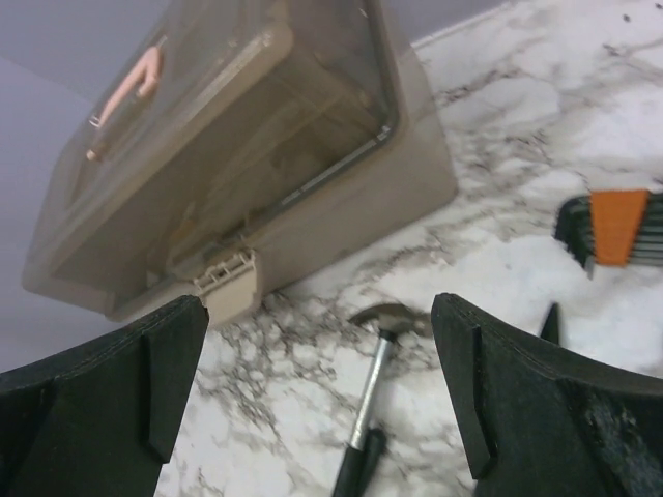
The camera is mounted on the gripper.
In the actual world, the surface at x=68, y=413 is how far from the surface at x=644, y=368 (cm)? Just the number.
27.6
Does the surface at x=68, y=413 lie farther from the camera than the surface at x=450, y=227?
No.
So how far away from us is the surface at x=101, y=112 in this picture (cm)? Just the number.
40.4
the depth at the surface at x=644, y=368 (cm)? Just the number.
22.9
